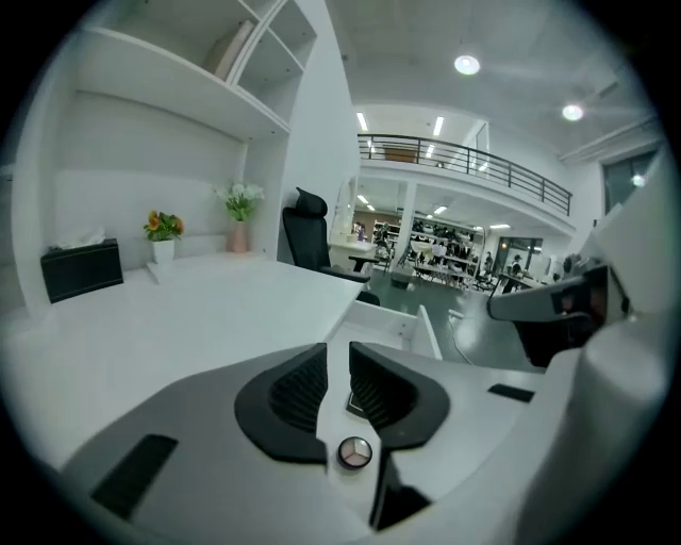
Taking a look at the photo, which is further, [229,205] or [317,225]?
[317,225]

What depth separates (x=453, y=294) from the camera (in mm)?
3181

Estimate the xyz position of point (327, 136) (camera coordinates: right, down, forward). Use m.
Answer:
(-0.085, -1.099, 1.121)

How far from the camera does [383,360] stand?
0.253 feet

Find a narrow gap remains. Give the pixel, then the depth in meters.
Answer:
(338, 352), 0.370 meters

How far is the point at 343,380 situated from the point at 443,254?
3813mm

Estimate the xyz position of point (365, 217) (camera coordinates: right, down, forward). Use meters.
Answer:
(0.882, -1.572, 4.857)

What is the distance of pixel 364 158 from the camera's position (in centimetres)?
377.1

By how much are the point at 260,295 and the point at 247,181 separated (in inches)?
21.76

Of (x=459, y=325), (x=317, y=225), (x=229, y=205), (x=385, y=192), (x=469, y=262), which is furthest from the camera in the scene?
(x=385, y=192)

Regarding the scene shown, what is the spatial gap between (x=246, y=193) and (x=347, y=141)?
1648 millimetres

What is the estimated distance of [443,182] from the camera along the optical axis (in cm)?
321.5

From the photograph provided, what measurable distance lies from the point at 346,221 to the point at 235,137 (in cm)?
166.3

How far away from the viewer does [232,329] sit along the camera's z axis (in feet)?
0.68

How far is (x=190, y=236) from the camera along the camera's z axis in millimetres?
454

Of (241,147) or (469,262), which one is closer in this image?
(241,147)

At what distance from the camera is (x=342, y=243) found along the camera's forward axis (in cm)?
174.3

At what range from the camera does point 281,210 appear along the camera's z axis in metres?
0.85
